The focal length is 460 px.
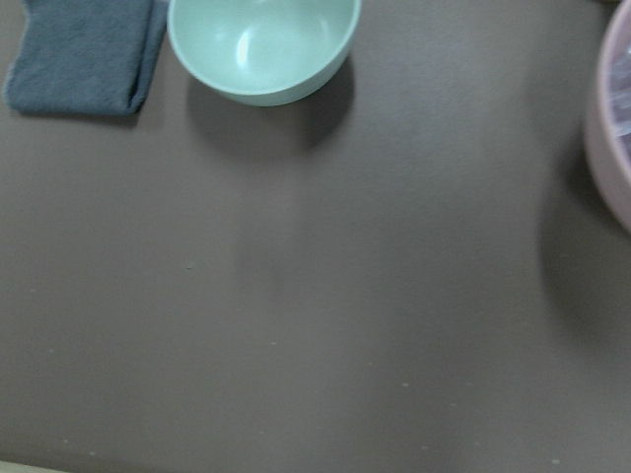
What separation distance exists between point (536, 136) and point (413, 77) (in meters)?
0.098

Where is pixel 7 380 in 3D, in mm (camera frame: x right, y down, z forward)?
(-234, 111, 343)

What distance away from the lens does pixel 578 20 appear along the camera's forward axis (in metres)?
0.330

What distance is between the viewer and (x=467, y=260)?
308mm

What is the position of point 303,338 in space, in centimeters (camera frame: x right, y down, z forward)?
(-0.9, 7.1, 31.5)

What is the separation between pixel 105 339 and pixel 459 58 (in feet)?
1.101

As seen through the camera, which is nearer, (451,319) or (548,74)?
(451,319)

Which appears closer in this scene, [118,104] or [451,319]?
[451,319]

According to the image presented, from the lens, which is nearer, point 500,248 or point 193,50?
point 500,248

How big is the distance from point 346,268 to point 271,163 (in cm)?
9.9

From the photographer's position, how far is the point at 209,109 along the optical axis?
36.3cm

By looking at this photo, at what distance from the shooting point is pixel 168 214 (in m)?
0.350

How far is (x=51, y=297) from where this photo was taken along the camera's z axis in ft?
1.153

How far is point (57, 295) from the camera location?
1.151 feet

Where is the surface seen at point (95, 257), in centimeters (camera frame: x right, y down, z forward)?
(-17.1, 1.8, 35.2)

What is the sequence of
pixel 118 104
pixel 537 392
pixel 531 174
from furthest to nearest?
pixel 118 104 > pixel 531 174 > pixel 537 392

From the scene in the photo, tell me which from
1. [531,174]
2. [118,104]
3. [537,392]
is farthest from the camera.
[118,104]

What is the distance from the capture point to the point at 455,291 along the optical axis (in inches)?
12.03

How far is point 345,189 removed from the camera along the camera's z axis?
33.2 cm

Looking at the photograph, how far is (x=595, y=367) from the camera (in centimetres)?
28.3

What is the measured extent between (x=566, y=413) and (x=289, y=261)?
20.2 cm

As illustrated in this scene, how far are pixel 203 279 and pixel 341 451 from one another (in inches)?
5.98

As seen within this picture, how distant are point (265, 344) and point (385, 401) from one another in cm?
8.9
